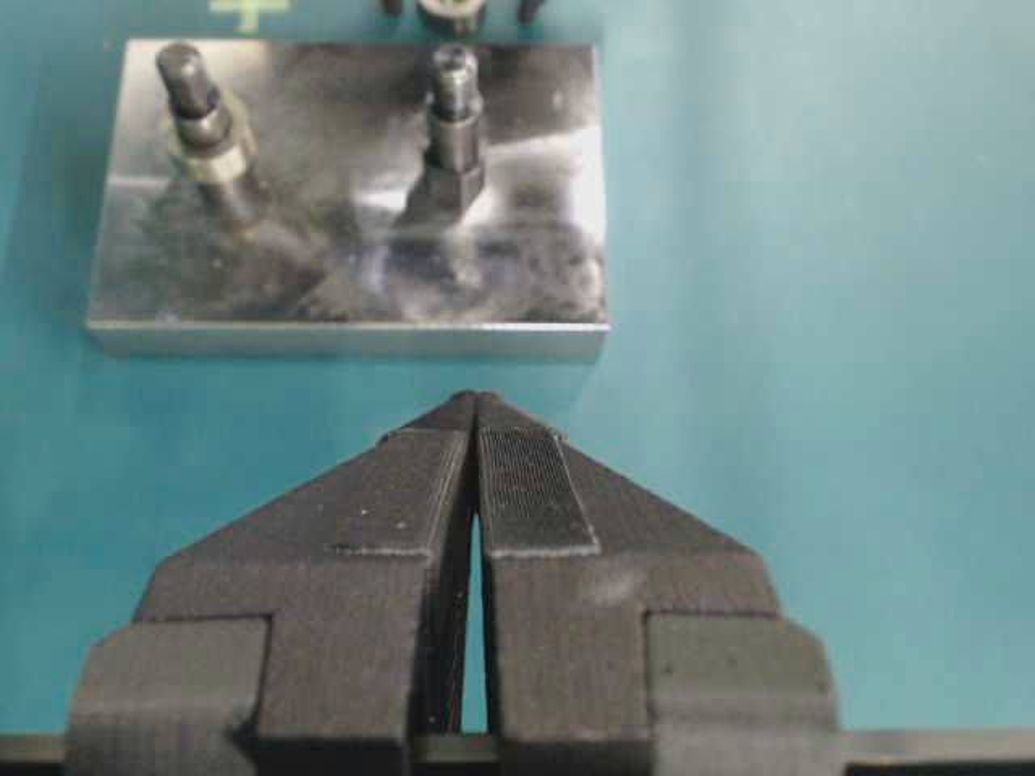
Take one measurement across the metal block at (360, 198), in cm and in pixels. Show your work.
Real size ≈ 14.9 cm
Opposite edges: (105, 196), (603, 201)
Size in the image = √((603 - 105)² + (201 - 196)²) = 498 px
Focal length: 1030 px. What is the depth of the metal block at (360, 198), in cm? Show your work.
Distance from the camera = focal length · real size / size in the image = 1030 · 14.9 / 498 = 30.8 cm
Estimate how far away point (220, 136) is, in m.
0.29
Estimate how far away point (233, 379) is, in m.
0.31
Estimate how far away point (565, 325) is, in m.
0.30
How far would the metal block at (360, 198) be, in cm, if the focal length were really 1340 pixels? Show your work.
Distance from the camera = focal length · real size / size in the image = 1340 · 14.9 / 498 = 40.1 cm
